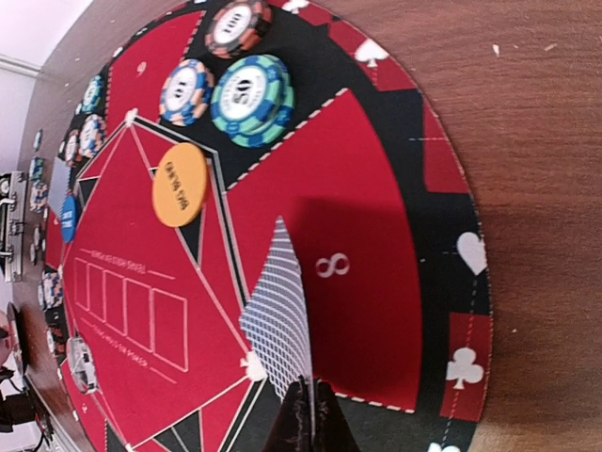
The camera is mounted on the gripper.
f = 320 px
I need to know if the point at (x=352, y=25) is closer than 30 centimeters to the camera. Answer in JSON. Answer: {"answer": true}
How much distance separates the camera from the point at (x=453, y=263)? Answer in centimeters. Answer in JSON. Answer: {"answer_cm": 10.3}
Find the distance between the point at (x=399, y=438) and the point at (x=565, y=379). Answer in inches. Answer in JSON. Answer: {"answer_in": 2.7}
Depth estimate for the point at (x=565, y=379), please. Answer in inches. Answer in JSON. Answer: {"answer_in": 3.1}
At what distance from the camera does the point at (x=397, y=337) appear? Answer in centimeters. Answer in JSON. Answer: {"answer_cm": 11.0}
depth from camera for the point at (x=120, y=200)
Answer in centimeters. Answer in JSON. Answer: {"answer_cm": 21.2}
